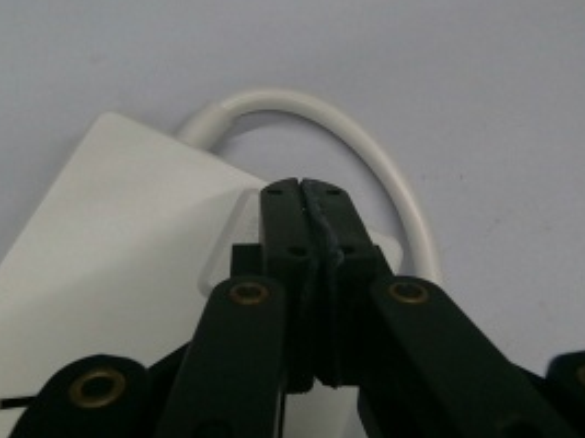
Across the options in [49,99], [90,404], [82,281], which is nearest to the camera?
[90,404]

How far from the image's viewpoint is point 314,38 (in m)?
0.165

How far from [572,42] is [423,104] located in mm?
71

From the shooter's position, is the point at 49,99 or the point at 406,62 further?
the point at 406,62

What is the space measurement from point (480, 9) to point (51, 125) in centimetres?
15.8

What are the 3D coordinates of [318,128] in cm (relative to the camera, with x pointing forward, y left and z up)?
(15.3, -0.8, 2.9)

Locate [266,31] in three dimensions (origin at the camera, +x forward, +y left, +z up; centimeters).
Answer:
(16.3, 0.9, 6.4)

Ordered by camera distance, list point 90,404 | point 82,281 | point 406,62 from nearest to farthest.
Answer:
point 90,404, point 82,281, point 406,62

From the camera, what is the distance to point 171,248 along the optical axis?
11.0 centimetres

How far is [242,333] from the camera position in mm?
66

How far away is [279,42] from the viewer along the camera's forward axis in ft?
0.531

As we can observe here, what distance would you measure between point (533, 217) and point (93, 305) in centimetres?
13.4

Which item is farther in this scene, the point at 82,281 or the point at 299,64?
the point at 299,64

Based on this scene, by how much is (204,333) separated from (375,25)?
142 mm

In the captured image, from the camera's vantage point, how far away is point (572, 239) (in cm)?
15.6

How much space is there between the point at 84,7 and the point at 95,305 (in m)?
0.107

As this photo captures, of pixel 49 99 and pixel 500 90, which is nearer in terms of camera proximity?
pixel 49 99

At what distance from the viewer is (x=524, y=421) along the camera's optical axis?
5.3 centimetres

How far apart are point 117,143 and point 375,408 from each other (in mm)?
85

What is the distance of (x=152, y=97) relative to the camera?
0.148m

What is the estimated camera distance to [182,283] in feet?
0.353

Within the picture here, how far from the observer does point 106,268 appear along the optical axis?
106 mm

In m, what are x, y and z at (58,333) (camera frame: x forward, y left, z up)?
(0.100, 0.051, -0.025)
